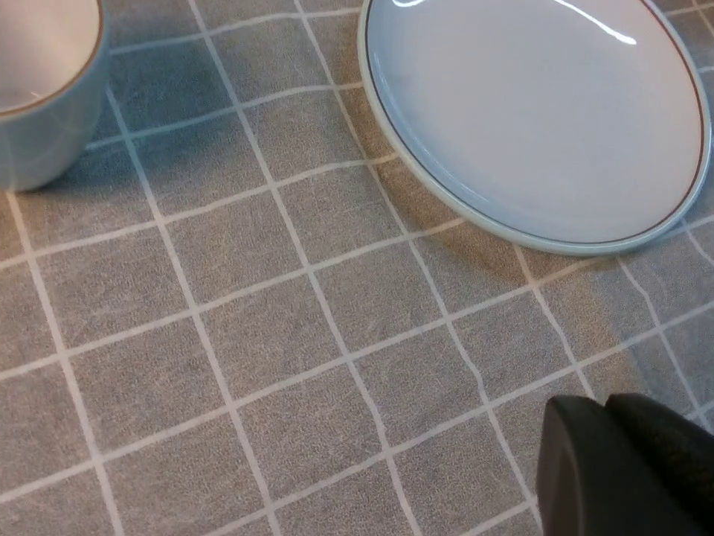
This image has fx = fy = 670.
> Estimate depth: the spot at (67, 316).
23.9 centimetres.
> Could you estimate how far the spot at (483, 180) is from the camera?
29.9 centimetres.
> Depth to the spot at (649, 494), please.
8.8 centimetres.
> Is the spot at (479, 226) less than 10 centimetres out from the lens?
No.
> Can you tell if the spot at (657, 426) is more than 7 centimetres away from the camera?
Yes.
